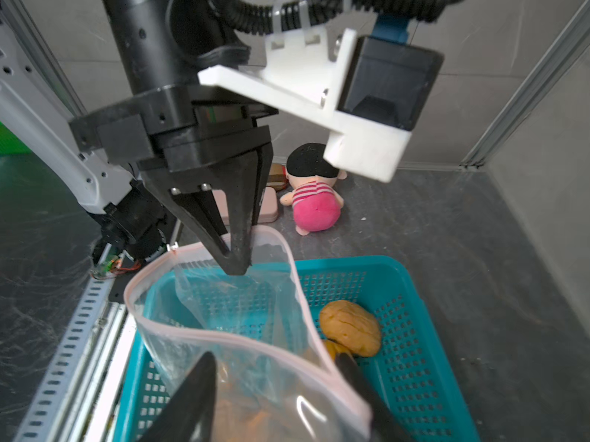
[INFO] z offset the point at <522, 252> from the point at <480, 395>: 144 mm
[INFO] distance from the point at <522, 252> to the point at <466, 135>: 293 mm
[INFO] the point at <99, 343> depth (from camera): 364 mm
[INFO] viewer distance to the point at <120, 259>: 426 mm
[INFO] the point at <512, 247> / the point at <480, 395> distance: 288 mm
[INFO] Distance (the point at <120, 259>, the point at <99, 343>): 128 mm
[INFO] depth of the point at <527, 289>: 471 mm
